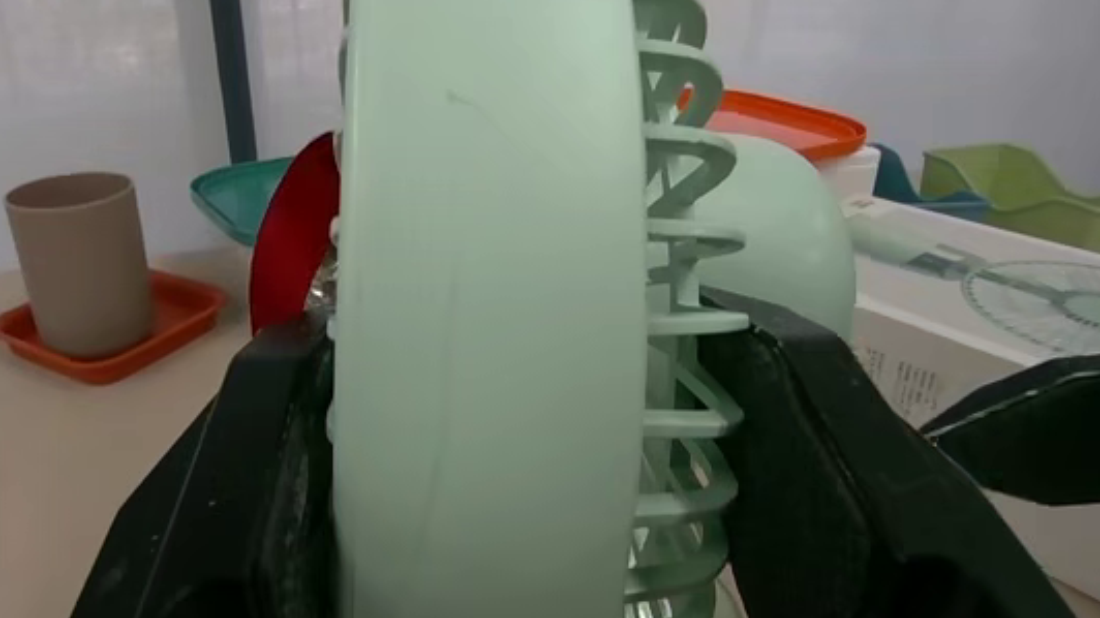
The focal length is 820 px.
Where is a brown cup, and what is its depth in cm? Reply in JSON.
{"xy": [75, 224], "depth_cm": 45.3}
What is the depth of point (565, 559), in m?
0.06
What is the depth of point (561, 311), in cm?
6.3
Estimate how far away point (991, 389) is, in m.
0.15
